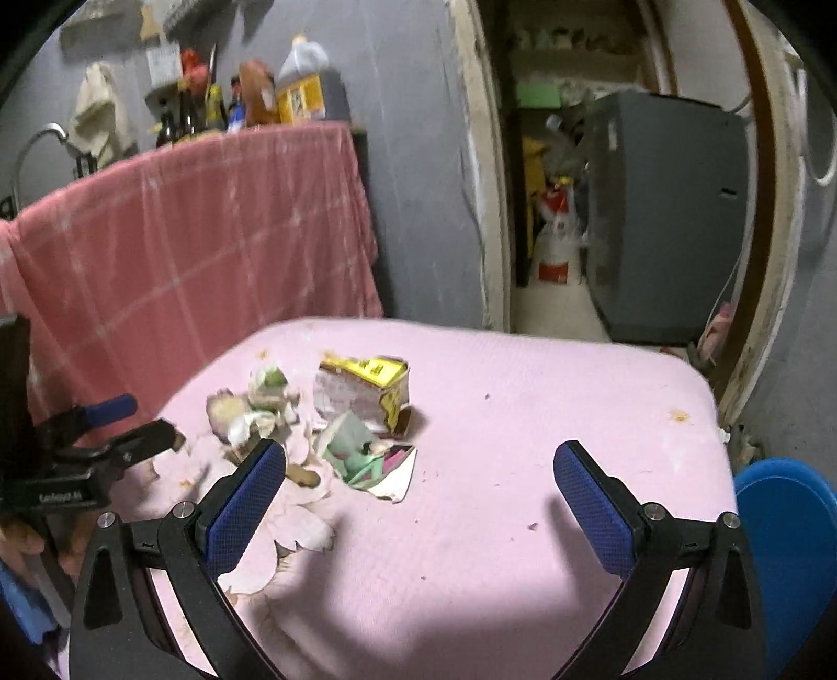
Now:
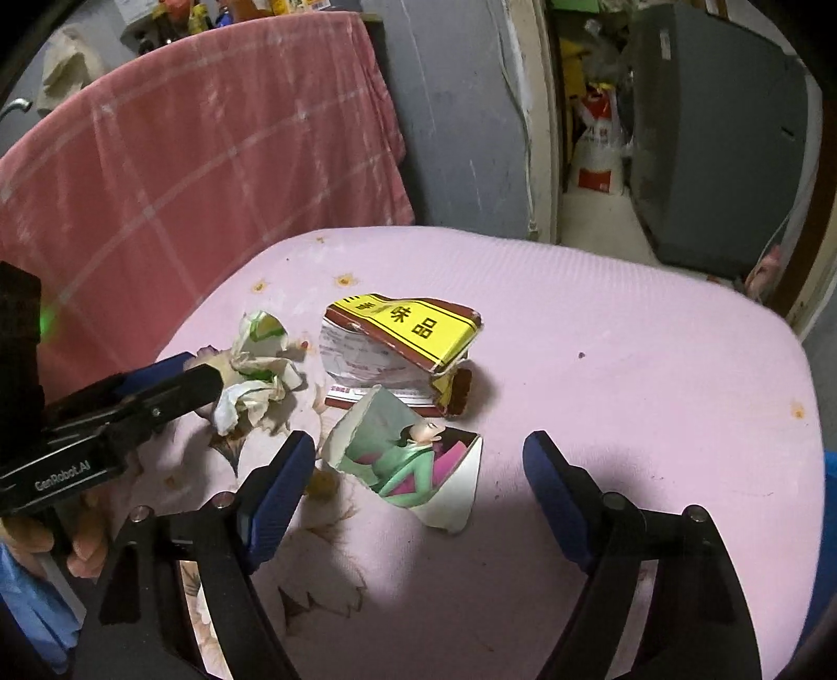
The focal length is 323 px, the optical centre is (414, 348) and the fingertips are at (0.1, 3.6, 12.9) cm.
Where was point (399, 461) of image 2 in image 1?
[362, 463]
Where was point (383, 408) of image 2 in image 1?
[352, 425]
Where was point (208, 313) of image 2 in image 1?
[218, 372]
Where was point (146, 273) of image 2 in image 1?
[168, 332]
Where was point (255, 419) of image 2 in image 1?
[263, 435]
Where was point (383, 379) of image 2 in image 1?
[353, 409]
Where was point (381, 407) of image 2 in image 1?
[350, 424]
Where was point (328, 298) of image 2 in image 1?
[318, 362]
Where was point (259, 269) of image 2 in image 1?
[260, 343]
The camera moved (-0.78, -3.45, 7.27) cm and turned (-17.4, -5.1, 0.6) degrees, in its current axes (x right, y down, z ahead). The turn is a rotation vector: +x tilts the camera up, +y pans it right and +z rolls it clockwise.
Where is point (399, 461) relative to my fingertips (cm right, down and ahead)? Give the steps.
Match in image 1: (362, 463)
Lens distortion: small
Corrected for the turn = (362, 463) rotated by (17.4, 5.1, -0.6) degrees = (394, 360)
Disparity in y = 360 − 461 = -101 px
Pixels from centre = 360 − 348 = 12 px
Depth = (focal length × move down − pixels from centre × move ahead) ÷ disparity = (323 × (-3.45) − 12 × 7.27) ÷ (-101) = (-1114.35 − 87.24) ÷ (-101) = -1201.59 ÷ (-101) = 11.9 cm
Right of the camera = (x − centre x) × depth ÷ focal length = (399 − 414) × 11.9 ÷ 323 = -0.6 cm
Down from the camera = (y − centre y) × depth ÷ focal length = (461 − 348) × 11.9 ÷ 323 = 4.2 cm
From the fingertips = (right, down, depth) − fingertips = (-0.6, 4.2, 11.9) − (0.1, 3.6, 12.9) = (-0.7, 0.6, -1.0) cm
Would the fingertips close on that exact spot? yes
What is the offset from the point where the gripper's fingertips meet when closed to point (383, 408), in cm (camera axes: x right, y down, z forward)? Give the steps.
Match in image 1: (352, 425)
Lens distortion: small
Corrected for the turn = (352, 425) rotated by (17.4, 5.1, -0.6) degrees = (383, 326)
Disparity in y = 326 − 408 = -82 px
Pixels from centre = 326 − 348 = -22 px
Depth = (focal length × move down − pixels from centre × move ahead) ÷ disparity = (323 × (-3.45) − (-22) × 7.27) ÷ (-82) = (-1114.35 − (-159.94)) ÷ (-82) = -954.41 ÷ (-82) = 11.6 cm
Right of the camera = (x − centre x) × depth ÷ focal length = (383 − 414) × 11.6 ÷ 323 = -1.1 cm
Down from the camera = (y − centre y) × depth ÷ focal length = (408 − 348) × 11.6 ÷ 323 = 2.2 cm
From the fingertips = (right, down, depth) − fingertips = (-1.1, 2.2, 11.6) − (0.1, 3.6, 12.9) = (-1.2, -1.4, -1.3) cm
Would the fingertips close on that exact spot? maybe
